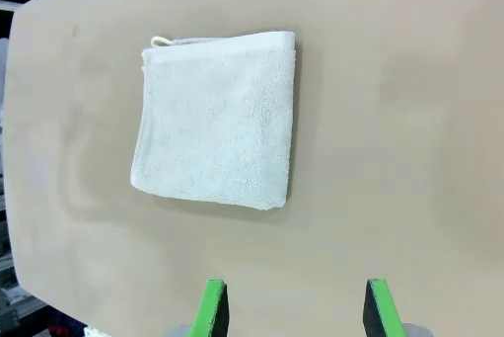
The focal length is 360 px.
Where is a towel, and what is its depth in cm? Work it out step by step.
Pixel: (213, 142)
Edge pixels: (208, 201), (219, 38)
Apparent size = √((219 - 208)² + (201 - 38)²) = 163 px
True size ≈ 18.5 cm
Distance = focal length · true size / apparent size = 360 · 18.5 / 163 = 40.9 cm
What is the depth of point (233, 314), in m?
0.426
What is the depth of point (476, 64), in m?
0.289
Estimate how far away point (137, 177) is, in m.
0.436
